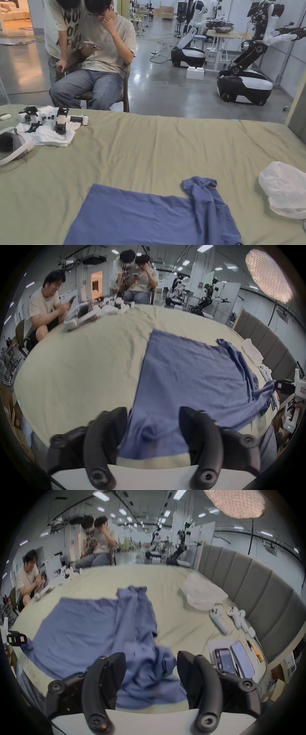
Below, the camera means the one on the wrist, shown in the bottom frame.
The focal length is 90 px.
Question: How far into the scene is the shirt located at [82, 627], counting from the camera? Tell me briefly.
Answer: It's about 0.254 metres away.

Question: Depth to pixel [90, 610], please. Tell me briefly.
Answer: That's 0.321 metres.

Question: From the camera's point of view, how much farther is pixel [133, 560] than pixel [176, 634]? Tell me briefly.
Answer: It's 3.062 metres deeper.

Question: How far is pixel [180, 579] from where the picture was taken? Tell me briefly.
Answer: Depth: 0.630 metres.

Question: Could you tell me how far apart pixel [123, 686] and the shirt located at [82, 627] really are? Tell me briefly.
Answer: That's roughly 0.236 metres.

